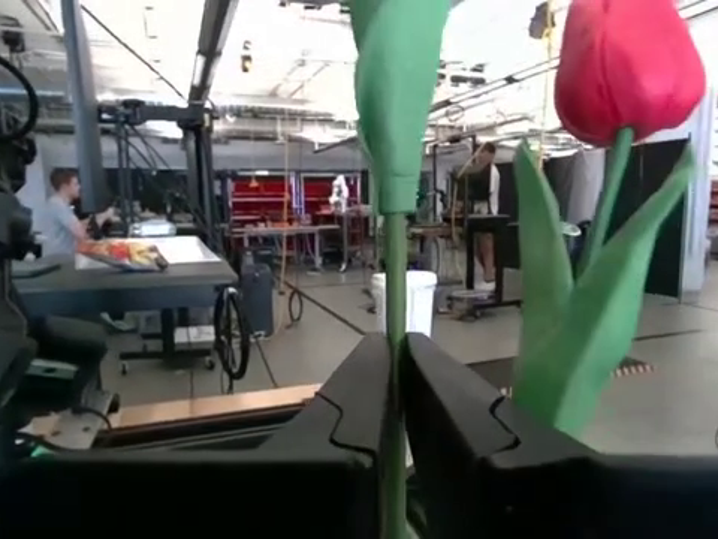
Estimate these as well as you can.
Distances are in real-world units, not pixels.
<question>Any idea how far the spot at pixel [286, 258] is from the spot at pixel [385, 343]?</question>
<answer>552.3 centimetres.</answer>
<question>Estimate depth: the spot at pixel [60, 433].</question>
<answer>50.7 centimetres.</answer>
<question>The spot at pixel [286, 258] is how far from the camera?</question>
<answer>555.3 centimetres.</answer>
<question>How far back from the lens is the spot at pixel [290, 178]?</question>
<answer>541.7 centimetres.</answer>
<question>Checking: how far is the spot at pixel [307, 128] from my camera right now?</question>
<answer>533.9 centimetres.</answer>
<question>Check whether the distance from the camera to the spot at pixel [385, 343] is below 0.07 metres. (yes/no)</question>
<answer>No.</answer>
